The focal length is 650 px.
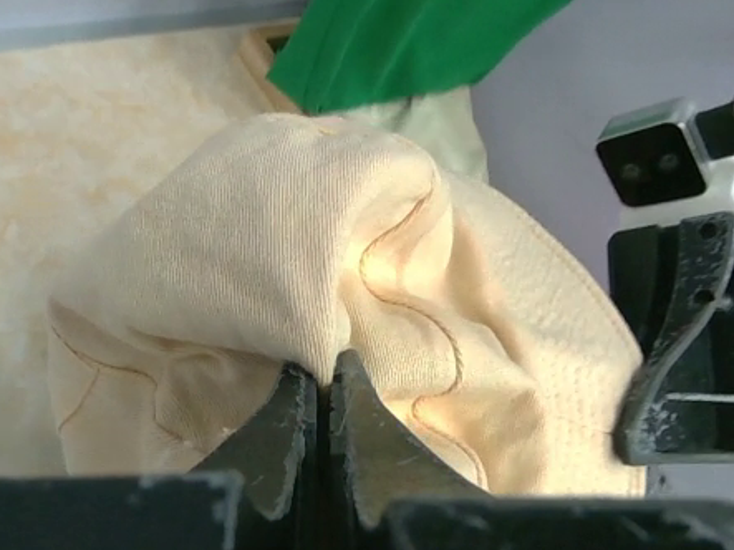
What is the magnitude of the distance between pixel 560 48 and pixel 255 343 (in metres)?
0.751

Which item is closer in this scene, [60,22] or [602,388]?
[602,388]

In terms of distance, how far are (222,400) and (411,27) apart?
0.576 metres

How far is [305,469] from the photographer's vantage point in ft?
0.267

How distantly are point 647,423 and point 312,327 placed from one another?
5.92 inches

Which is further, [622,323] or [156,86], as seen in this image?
[156,86]

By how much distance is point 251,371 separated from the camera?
5.51 inches

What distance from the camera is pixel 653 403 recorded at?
0.230 meters

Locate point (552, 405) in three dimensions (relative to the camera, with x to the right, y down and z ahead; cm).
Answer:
(5.7, 4.0, 20.4)

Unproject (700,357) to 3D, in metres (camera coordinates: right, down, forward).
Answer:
(0.129, 0.032, 0.259)

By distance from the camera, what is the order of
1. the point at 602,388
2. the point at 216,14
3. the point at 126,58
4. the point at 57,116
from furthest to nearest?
the point at 216,14 > the point at 126,58 > the point at 57,116 > the point at 602,388

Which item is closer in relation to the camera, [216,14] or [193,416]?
[193,416]

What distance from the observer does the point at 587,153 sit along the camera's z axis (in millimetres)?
806

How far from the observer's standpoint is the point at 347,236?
140mm

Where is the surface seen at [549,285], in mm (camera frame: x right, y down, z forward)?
(63, 4, 230)

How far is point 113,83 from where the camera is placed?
606 mm

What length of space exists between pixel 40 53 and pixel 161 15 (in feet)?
0.551

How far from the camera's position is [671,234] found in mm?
284

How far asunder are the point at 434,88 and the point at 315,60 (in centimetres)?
20.0

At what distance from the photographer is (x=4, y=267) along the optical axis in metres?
0.471

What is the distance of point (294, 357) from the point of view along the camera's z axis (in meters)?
0.126

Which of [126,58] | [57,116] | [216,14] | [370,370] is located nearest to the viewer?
[370,370]

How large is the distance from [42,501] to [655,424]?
231 millimetres
